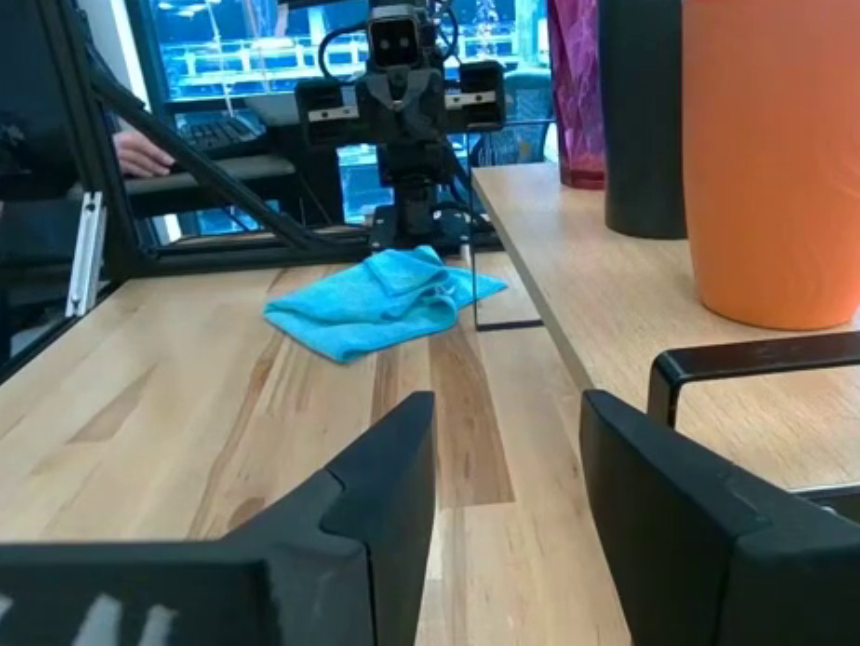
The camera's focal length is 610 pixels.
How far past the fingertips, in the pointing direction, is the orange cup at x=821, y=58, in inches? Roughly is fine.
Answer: Around 3 in
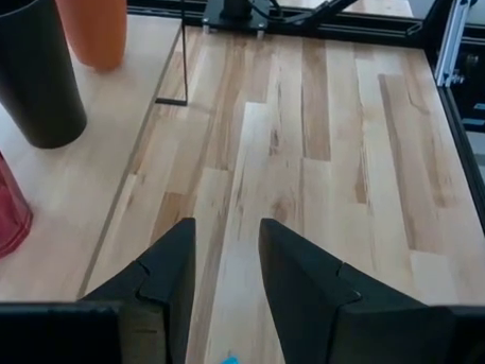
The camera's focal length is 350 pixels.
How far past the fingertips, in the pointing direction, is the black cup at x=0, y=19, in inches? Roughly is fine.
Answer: Around 5 in
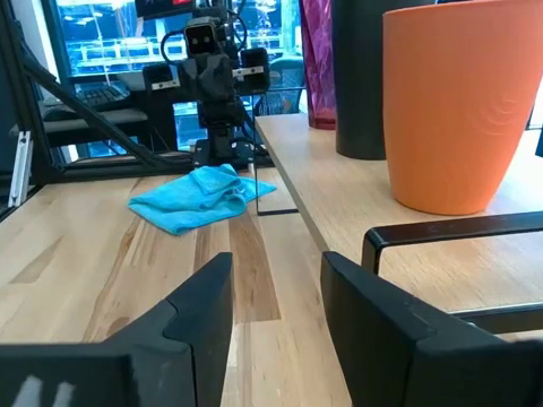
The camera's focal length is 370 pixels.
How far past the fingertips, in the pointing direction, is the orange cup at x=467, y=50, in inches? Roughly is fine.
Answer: Around 3 in
